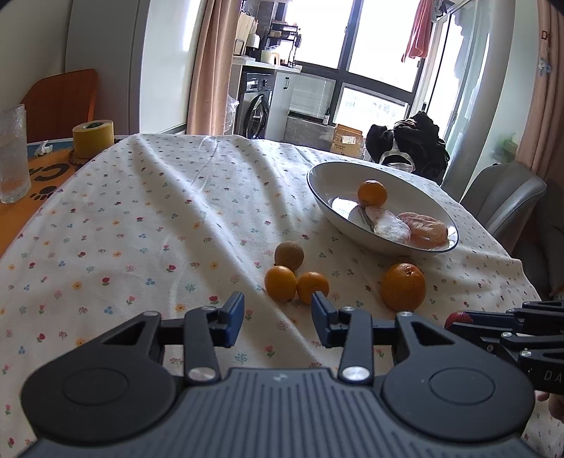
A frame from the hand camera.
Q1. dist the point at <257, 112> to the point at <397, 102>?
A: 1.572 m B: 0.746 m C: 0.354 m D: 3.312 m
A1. A: 1.572 m

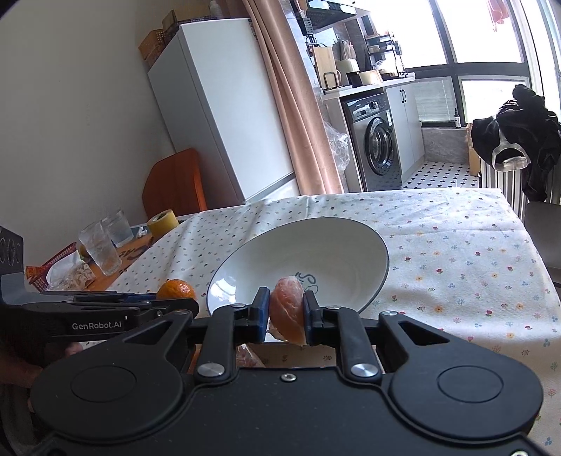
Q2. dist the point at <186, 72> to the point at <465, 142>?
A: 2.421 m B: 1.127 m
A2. A: 2.421 m

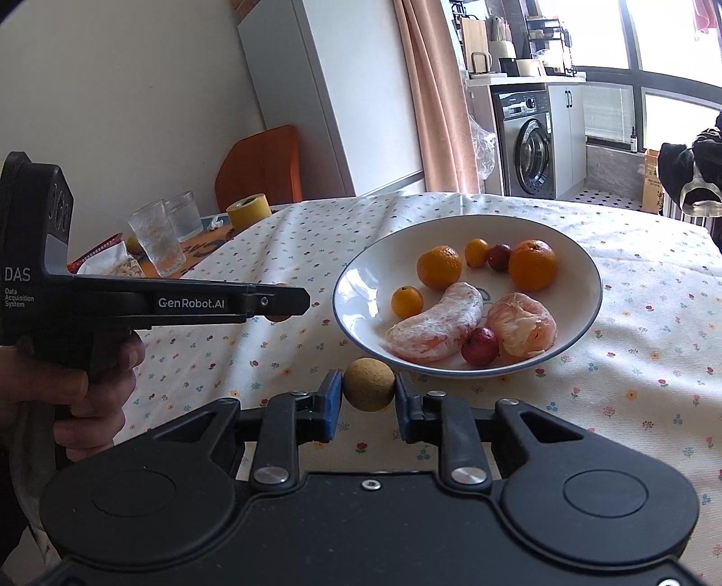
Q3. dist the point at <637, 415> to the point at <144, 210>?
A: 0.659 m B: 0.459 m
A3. A: 0.659 m

